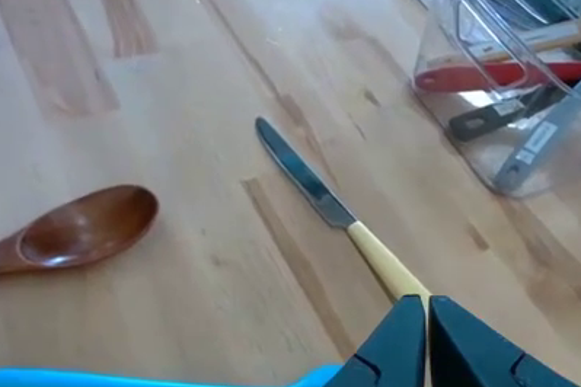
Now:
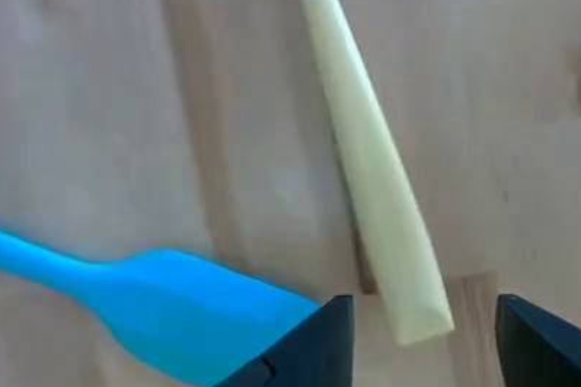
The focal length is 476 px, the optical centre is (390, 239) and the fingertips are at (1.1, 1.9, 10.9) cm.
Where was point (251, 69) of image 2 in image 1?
[335, 270]
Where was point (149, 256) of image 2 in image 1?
[313, 373]
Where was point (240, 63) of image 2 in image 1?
[329, 268]
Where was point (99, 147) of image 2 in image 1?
[266, 326]
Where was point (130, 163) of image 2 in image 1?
[285, 331]
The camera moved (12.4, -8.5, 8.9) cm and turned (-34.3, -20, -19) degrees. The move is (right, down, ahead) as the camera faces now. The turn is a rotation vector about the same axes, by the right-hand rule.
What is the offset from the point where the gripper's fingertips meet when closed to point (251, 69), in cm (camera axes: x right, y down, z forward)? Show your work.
Match in image 1: (335, 270)
Lens distortion: small
Corrected for the turn = (335, 270) rotated by (34.3, 20, 19) degrees = (558, -35)
Parallax in x = 558 - 251 = 307 px
Pixels from centre = 558 - 390 = 168 px
Depth = (focal length · move right - pixels from centre · move ahead) / parallax = (476 · 12.4 - 168 · 8.9) / 307 = (5902.4 - 1495.2) / 307 = 4407.2 / 307 = 14.4 cm
Right of the camera = (x - centre x) · depth / focal length = (251 - 390) · 14.4 / 476 = -4.2 cm
Down from the camera = (y - centre y) · depth / focal length = (69 - 239) · 14.4 / 476 = -5.1 cm
From the fingertips = (right, down, depth) - fingertips = (-4.2, -5.1, 14.4) - (1.1, 1.9, 10.9) = (-5.3, -7.0, 3.5) cm
Between the fingers? no
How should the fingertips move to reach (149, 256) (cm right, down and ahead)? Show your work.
Match in image 1: (313, 373)
Lens distortion: small
Corrected for the turn = (313, 373) rotated by (34.3, 20, 19) degrees = (492, 77)
Parallax in x = 492 - 149 = 343 px
Pixels from centre = 492 - 390 = 102 px
Depth = (focal length · move right - pixels from centre · move ahead) / parallax = (476 · 12.4 - 102 · 8.9) / 343 = (5902.4 - 907.8) / 343 = 4994.6 / 343 = 14.6 cm
Right of the camera = (x - centre x) · depth / focal length = (149 - 390) · 14.6 / 476 = -7.4 cm
Down from the camera = (y - centre y) · depth / focal length = (256 - 239) · 14.6 / 476 = 0.5 cm
From the fingertips = (right, down, depth) - fingertips = (-7.4, 0.5, 14.6) - (1.1, 1.9, 10.9) = (-8.5, -1.4, 3.7) cm
Between the fingers? no
